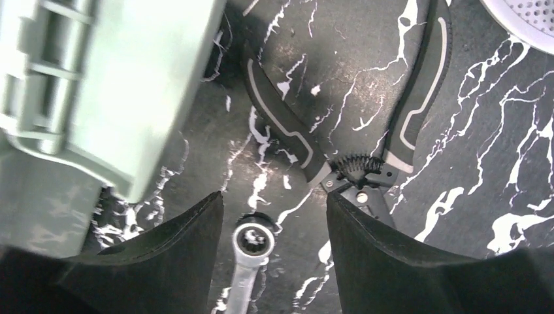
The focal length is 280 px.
Could you say whether the spring-loaded pliers at (x=419, y=104) or the ratchet wrench at (x=251, y=240) is closer to the end effector tips?
A) the spring-loaded pliers
B) the ratchet wrench
-> B) the ratchet wrench
please estimate depth for the toolbox at (x=150, y=86)
A) 97 mm
B) 153 mm
C) 39 mm
D) 61 mm
-> A) 97 mm
Looking at the image, how far left or right of the fingertips is the toolbox at (x=150, y=86)?
A) 36 mm to the left
B) 36 mm to the right
-> A) 36 mm to the left
